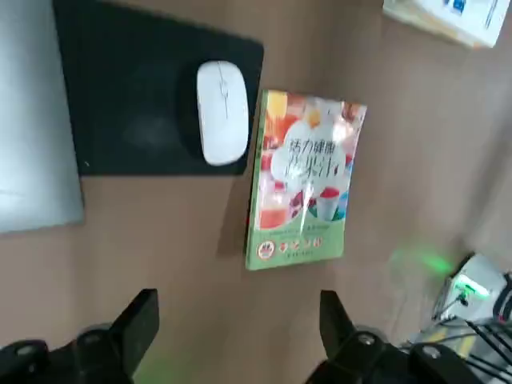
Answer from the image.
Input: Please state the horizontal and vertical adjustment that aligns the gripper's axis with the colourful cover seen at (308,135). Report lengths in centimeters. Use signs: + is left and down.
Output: (-7.4, -9.9)
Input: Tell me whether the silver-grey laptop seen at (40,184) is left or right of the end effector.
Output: left
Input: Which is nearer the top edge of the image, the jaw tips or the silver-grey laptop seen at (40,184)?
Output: the silver-grey laptop seen at (40,184)
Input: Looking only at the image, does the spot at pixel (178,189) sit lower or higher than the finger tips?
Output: higher
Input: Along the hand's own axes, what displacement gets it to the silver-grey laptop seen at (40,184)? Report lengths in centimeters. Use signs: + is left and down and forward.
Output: (19.6, -4.5, 13.4)
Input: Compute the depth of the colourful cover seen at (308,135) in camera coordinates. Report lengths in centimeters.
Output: 42.8
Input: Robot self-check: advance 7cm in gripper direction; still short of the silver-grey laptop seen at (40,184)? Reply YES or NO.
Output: YES
